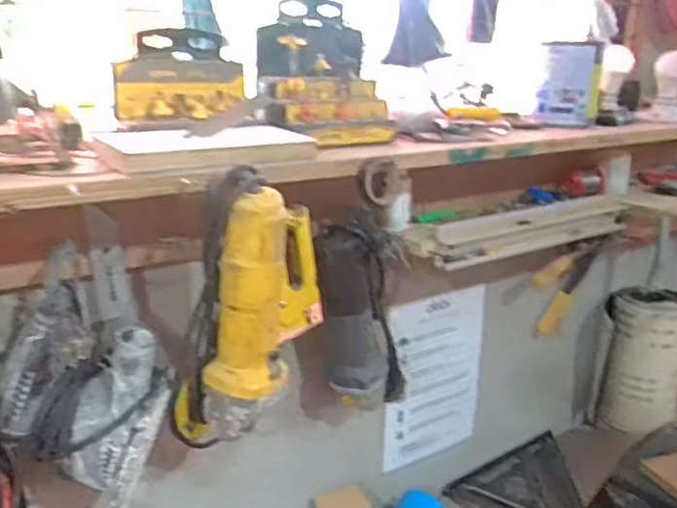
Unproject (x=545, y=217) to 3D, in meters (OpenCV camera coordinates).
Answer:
(0.289, -0.051, 0.872)

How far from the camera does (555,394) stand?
1191 mm

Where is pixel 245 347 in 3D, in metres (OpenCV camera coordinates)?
(-0.088, 0.089, 0.591)

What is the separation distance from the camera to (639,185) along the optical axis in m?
1.11

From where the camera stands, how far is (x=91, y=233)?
0.63 m

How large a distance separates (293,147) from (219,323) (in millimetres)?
192

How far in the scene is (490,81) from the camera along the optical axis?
104.1 centimetres

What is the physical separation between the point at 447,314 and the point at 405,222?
9.31 inches

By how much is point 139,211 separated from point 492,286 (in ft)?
2.02

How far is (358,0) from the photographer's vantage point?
0.90 meters

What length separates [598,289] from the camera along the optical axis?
1169 mm

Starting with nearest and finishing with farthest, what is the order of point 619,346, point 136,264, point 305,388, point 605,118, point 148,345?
1. point 148,345
2. point 136,264
3. point 305,388
4. point 605,118
5. point 619,346

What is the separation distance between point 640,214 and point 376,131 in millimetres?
527

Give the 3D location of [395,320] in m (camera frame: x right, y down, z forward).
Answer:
(0.085, 0.100, 0.936)

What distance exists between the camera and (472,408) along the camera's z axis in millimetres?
1088

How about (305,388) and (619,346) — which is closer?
(305,388)

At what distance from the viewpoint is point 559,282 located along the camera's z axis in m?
1.09

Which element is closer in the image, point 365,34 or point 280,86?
point 280,86

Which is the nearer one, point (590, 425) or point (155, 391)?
point (155, 391)

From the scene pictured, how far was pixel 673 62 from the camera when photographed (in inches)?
40.94

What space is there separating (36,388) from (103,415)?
0.07m

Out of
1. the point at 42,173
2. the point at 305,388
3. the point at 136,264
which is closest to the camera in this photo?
the point at 42,173

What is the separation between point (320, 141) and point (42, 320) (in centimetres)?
34.2
